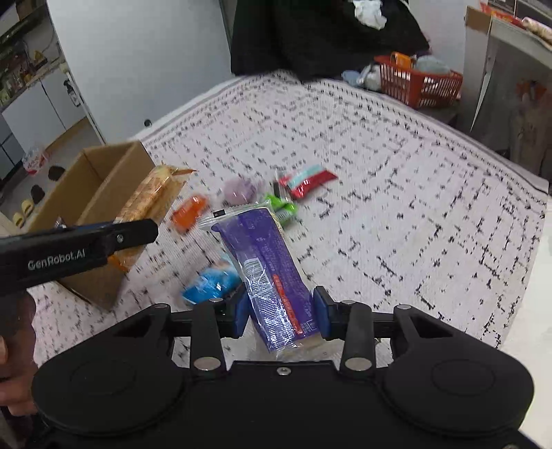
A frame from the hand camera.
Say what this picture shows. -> Black robot grippers hold shiny packs above a flower-patterned table where more colourful packs are scattered.
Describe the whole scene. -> A table covered with a white floral cloth has several small colourful packs on it, with an open cardboard box at the left and a red basket at the far side. In the foreground a black gripper holds a purple-blue pack, and another gripper at the left holds an orange-gold one. Cabinets and some footwear on the floor can be seen in the background.
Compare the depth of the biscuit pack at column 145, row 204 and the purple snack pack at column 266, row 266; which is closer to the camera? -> The purple snack pack.
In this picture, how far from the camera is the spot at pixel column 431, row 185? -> About 27.6 cm.
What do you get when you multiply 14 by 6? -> Multiplying 14 by 6 gives 84.
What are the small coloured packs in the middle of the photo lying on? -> A table with a floral cloth
